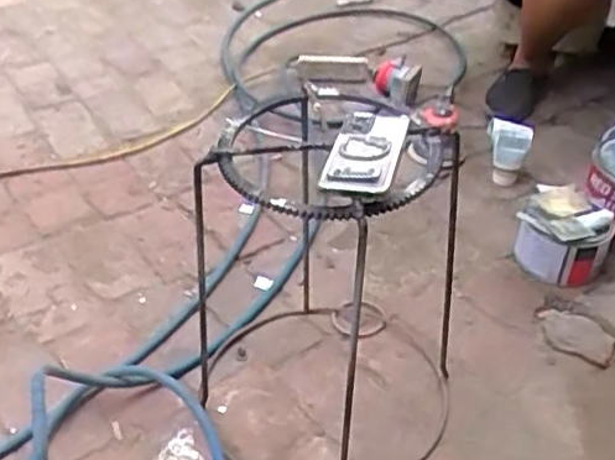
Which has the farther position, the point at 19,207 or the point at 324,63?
the point at 324,63

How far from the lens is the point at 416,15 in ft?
7.192

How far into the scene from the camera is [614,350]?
114.9cm

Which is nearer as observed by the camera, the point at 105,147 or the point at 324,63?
the point at 105,147

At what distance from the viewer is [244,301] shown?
1.263 metres

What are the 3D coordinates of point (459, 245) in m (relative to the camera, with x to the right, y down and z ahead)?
(0.293, 0.030, 1.439)

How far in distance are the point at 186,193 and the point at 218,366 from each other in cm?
43.4

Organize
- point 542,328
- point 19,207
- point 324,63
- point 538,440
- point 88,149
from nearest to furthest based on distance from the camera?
point 538,440
point 542,328
point 19,207
point 88,149
point 324,63

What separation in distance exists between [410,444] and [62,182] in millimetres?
872

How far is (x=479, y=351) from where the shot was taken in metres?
1.160

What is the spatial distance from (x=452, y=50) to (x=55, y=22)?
1.098m

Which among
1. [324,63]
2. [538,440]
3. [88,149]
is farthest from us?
[324,63]

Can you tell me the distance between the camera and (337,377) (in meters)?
1.124

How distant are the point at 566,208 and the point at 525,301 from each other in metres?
0.176

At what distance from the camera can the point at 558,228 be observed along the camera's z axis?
4.095ft

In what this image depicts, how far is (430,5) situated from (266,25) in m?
0.524

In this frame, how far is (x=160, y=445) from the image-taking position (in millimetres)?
1015

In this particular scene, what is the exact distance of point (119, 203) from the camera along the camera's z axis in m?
1.472

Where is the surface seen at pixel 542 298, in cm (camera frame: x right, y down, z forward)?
(39.6, 11.6, 125.5)

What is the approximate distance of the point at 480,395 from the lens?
1098mm

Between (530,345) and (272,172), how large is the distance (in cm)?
65.8

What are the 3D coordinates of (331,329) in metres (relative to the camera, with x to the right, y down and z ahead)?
(0.038, 0.160, 1.197)

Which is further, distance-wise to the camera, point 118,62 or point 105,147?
point 118,62
